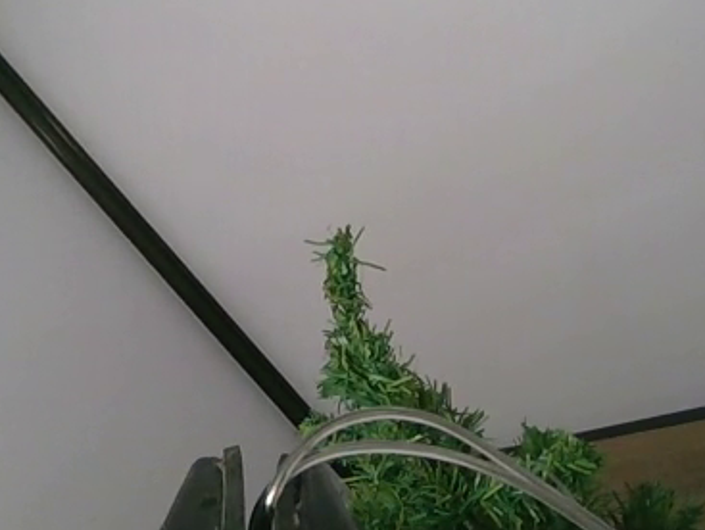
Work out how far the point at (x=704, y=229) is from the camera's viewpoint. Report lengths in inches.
Around 31 in.
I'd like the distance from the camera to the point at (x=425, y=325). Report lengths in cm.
About 101 cm.
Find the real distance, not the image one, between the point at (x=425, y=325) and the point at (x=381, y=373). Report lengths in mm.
Just about 631 mm.
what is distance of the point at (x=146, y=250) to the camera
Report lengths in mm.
It's about 1124 mm away.
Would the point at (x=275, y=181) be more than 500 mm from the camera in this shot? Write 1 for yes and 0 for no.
1
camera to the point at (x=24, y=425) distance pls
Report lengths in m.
Maybe 0.93 m.
